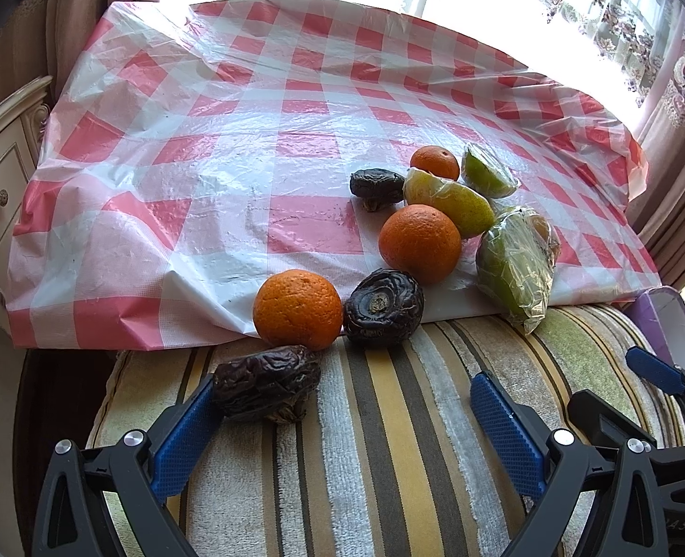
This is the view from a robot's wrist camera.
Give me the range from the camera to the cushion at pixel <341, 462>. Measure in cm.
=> 8.3 cm.
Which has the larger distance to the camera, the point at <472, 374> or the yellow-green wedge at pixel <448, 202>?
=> The yellow-green wedge at pixel <448, 202>.
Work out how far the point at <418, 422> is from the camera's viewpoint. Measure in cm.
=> 9.5 cm.
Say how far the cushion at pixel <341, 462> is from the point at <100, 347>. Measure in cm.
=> 11.6 cm.
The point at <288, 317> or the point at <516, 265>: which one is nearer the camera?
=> The point at <288, 317>.
